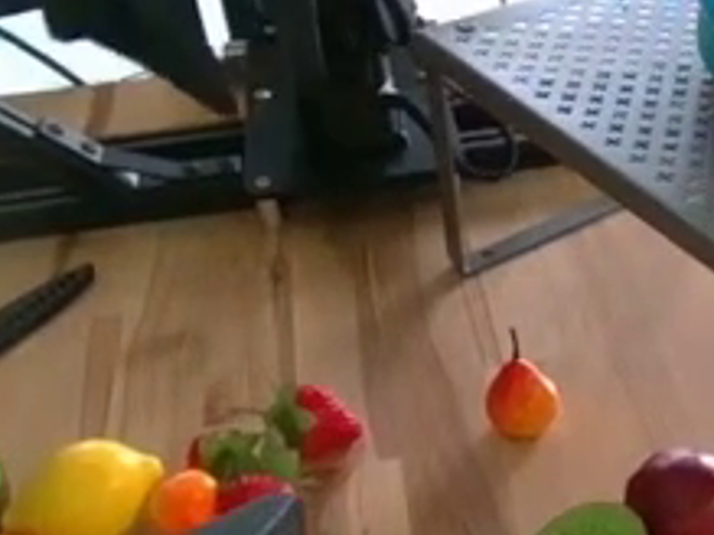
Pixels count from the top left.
Estimate depth: the point at (598,203). (Unit: millimetres) Leave out the unit.
603
Checking: how far is the point at (291,128) from my camera right now? (Unit: millimetres) Leave out the unit.
656
distance camera the point at (92,83)
(Unit: millimetres) Leave out the unit.
800
